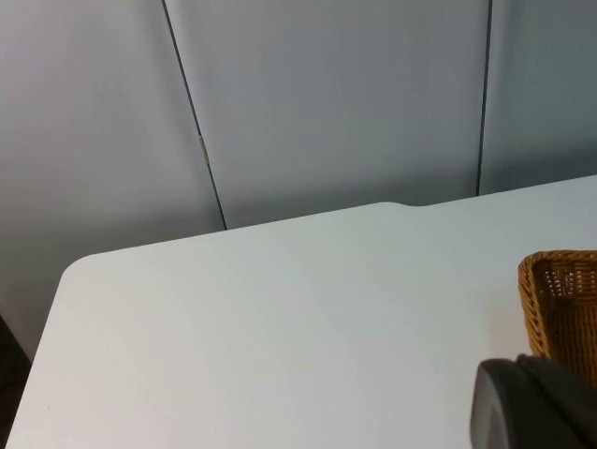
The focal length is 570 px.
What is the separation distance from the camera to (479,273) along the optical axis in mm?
703

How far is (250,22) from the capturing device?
74.4cm

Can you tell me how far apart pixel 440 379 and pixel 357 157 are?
1.304 feet

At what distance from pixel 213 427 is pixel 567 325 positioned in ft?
1.260

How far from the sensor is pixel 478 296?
2.197ft

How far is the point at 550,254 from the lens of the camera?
0.630 m

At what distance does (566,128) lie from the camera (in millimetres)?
876

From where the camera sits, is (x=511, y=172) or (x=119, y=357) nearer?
(x=119, y=357)

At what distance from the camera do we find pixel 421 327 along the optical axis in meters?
0.641

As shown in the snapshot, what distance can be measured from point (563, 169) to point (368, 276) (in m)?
0.415

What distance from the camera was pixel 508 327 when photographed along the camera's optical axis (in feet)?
2.046

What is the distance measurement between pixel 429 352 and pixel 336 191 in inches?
14.39

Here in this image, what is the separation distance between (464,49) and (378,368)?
0.455 metres

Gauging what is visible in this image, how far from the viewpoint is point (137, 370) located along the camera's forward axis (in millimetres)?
646

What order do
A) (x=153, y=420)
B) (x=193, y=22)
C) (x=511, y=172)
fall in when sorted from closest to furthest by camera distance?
(x=153, y=420)
(x=193, y=22)
(x=511, y=172)

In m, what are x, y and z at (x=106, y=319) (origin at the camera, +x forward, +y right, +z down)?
(0.728, -0.243, 0.119)

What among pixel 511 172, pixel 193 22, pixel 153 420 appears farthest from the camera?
pixel 511 172

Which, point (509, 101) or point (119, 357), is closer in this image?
point (119, 357)

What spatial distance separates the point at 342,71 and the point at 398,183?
21.0 centimetres

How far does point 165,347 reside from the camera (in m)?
0.672

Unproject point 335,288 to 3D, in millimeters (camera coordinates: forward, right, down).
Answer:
(716, 46, 80)

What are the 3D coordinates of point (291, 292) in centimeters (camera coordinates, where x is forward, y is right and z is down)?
(72.0, -0.9, 8.6)

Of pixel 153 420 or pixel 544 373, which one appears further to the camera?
pixel 153 420
